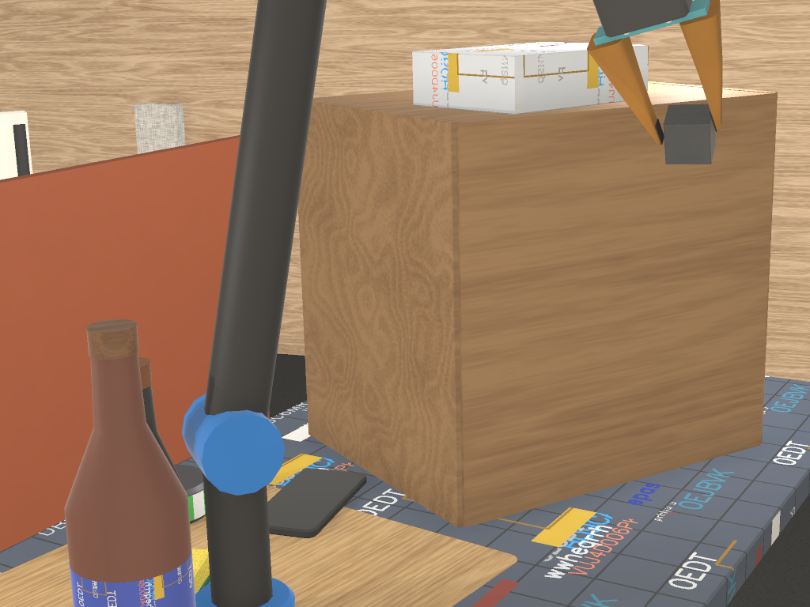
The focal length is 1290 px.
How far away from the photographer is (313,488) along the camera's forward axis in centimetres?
129.0

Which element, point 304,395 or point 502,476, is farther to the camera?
point 304,395

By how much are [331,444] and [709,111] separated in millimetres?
581

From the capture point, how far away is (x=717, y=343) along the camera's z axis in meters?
1.332

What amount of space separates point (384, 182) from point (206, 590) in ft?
1.393

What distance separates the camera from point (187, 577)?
0.812 m

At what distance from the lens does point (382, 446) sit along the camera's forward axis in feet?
4.315

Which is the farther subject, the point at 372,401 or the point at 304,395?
the point at 304,395

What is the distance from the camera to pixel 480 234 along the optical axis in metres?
1.151

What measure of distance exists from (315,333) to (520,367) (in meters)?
0.293

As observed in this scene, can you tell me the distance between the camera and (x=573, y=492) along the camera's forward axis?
127.0cm

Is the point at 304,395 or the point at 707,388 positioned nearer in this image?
the point at 707,388

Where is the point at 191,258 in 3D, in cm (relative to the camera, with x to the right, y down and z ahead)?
(-31.1, -6.5, 188.1)

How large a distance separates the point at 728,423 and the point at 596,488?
179mm

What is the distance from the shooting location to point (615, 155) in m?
1.212

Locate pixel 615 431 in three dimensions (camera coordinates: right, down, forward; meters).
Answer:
(0.209, 0.127, 1.283)

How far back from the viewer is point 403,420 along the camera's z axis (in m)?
1.268

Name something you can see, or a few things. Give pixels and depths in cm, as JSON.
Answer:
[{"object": "cube", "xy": [689, 134], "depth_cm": 104.7}, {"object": "bottle", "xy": [126, 492], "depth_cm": 77.8}]
